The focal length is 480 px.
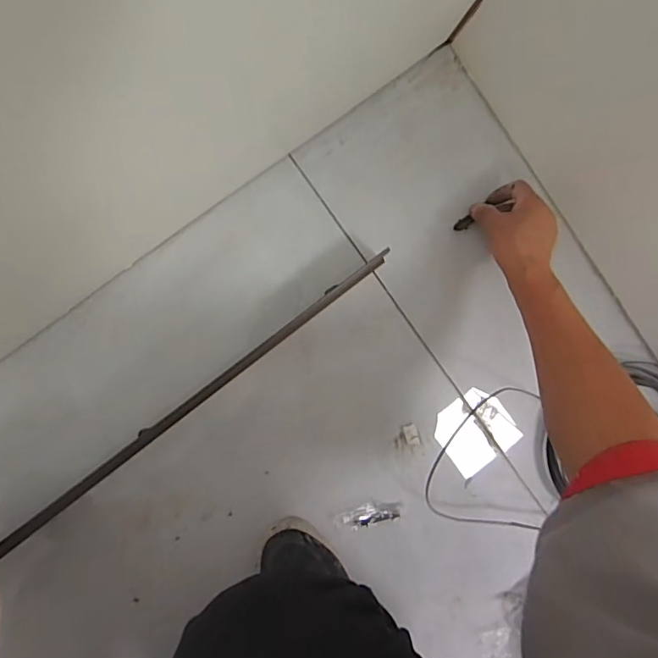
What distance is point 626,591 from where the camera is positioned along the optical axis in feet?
0.82

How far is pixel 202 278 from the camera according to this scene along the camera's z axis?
1.842 ft

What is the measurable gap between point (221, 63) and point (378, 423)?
1.462ft

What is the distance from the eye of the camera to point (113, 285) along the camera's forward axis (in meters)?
0.56

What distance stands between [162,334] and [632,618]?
1.634ft

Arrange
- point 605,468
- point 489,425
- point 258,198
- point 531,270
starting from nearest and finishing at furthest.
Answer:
point 605,468, point 531,270, point 258,198, point 489,425

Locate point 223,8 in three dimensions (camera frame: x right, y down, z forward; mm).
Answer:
(-103, -317, 473)

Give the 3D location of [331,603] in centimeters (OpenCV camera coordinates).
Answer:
(0.2, 16.6, 29.7)

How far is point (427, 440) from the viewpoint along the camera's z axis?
611 mm

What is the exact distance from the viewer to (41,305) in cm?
54.0

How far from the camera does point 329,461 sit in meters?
0.61

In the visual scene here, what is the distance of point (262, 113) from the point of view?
21.03 inches

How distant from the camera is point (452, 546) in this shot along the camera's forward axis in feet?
2.08

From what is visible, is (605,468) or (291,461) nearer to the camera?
(605,468)

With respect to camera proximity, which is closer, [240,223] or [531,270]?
[531,270]

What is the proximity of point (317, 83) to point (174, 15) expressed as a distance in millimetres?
160

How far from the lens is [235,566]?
23.32 inches

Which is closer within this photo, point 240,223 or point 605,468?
point 605,468

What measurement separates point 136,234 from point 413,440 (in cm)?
41.1

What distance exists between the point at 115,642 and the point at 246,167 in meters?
0.57

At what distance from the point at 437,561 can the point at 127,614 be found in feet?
1.25

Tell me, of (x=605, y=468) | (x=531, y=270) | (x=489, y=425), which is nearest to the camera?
(x=605, y=468)

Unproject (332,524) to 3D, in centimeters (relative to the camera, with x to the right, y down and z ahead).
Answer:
(0.5, 24.1, 60.1)
